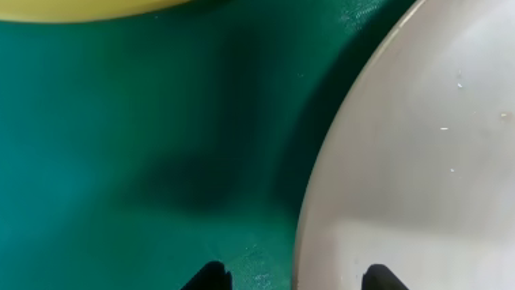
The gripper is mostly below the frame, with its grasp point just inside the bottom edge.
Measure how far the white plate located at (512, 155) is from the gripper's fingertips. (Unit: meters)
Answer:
0.063 m
